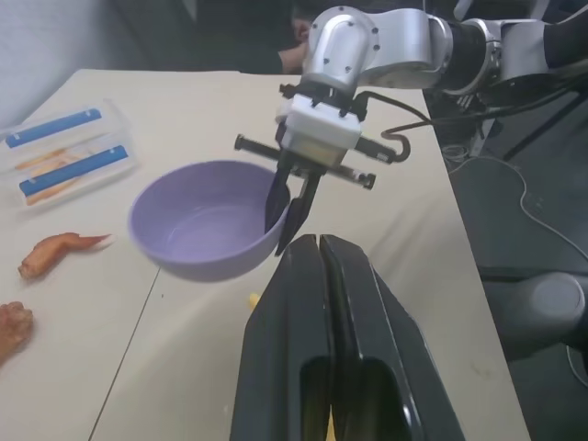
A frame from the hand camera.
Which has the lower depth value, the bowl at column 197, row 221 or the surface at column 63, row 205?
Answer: Of the two, the bowl at column 197, row 221 and the surface at column 63, row 205, the one nearest the camera is the bowl at column 197, row 221.
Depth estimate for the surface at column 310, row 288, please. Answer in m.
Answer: The surface at column 310, row 288 is at a depth of 0.069 metres.
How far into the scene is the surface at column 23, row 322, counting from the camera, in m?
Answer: Looking through the camera, the surface at column 23, row 322 is about 0.384 metres away.
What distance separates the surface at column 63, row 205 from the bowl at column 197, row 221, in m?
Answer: The distance from the surface at column 63, row 205 to the bowl at column 197, row 221 is 0.316 metres.
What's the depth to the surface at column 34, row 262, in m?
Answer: The surface at column 34, row 262 sits 0.428 metres from the camera.
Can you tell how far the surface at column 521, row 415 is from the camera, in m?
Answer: The surface at column 521, row 415 is at a depth of 0.319 metres.
